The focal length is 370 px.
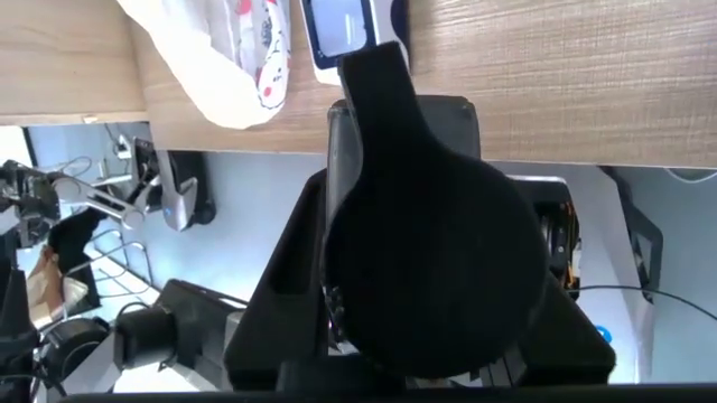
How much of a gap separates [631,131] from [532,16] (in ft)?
0.416

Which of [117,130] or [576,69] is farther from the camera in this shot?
[117,130]

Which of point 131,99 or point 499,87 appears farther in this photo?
point 131,99

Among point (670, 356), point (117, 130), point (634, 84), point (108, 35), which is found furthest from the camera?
point (117, 130)

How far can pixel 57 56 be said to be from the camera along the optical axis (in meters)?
0.700

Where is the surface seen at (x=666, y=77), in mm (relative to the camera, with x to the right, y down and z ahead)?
(231, -91, 273)

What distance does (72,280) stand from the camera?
2.588 metres

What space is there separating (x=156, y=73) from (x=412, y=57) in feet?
1.955

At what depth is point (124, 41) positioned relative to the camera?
777 mm

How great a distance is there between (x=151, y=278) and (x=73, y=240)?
0.630m

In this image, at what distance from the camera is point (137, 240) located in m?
2.948

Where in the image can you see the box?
(459, 123)

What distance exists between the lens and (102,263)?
3176 millimetres

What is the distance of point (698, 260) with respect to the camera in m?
0.865

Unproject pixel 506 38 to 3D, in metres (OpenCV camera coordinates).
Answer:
(0.135, -0.147, 0.332)

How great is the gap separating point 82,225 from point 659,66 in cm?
314.7

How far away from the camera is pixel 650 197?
88.7 cm

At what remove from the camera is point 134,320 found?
0.532 meters
